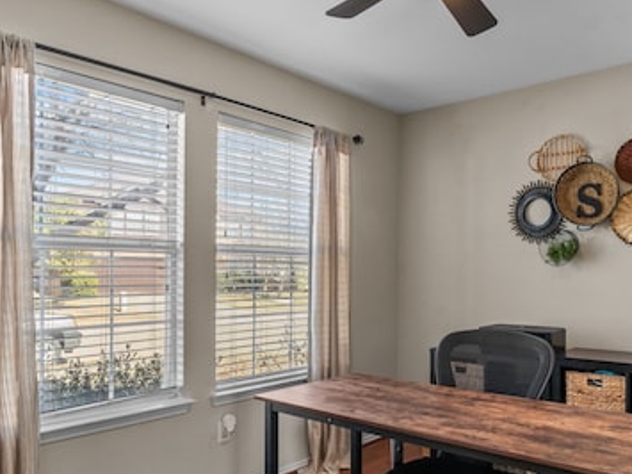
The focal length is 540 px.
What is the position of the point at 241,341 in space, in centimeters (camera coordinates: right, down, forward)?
(-41, 61, 319)

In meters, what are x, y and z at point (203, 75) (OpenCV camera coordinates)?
(-0.57, -0.85, 3.08)

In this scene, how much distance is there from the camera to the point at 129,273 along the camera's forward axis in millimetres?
2781

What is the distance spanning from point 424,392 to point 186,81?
6.60 feet

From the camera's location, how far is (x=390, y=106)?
4.03 metres

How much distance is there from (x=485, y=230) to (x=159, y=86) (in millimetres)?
2163

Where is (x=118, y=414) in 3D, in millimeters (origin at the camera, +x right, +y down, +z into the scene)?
(-904, 841, 2658)

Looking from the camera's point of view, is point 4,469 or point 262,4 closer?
point 4,469

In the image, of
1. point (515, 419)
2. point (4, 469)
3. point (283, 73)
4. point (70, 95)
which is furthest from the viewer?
point (283, 73)

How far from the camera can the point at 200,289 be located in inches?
118

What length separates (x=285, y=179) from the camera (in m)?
3.47

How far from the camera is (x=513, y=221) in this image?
343 centimetres

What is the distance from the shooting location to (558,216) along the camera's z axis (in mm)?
3153

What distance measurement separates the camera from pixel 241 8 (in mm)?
2716

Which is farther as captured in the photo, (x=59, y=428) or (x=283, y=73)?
(x=283, y=73)

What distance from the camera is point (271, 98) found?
338 cm

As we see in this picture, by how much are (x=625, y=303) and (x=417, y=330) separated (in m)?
1.55

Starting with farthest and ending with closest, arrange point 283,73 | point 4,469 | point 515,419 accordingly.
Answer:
1. point 283,73
2. point 4,469
3. point 515,419

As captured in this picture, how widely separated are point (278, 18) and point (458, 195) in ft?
5.65

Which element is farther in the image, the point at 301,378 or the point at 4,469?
the point at 301,378

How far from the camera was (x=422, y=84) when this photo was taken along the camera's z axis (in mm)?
3530

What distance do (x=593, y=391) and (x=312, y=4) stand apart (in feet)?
7.81

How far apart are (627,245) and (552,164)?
693 millimetres
